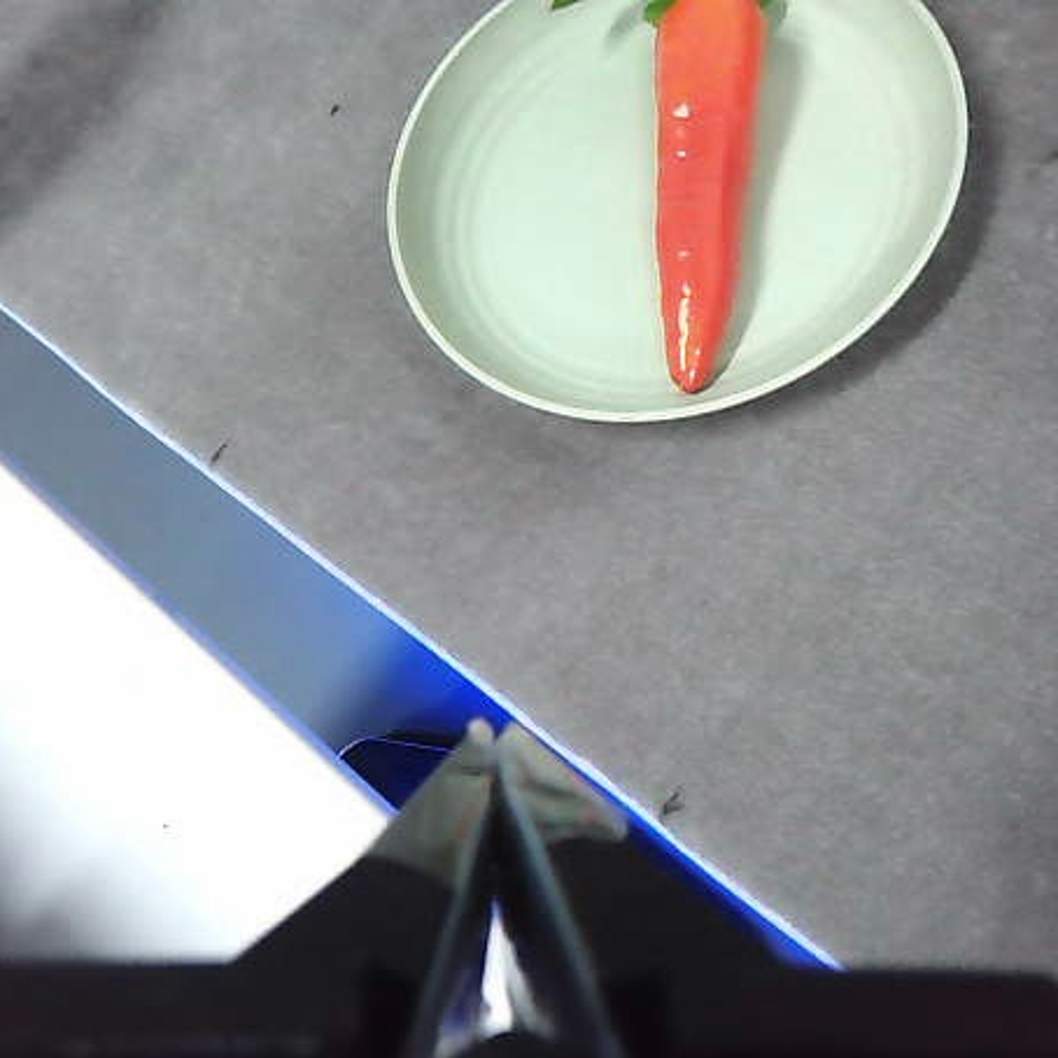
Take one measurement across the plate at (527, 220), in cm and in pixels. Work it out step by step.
True size ≈ 19.3 cm
Edges: (385, 212), (951, 212)
Size in the image = 951 − 385 = 566 px
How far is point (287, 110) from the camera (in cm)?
45.4
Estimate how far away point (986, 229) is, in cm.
35.0
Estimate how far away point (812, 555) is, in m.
0.335
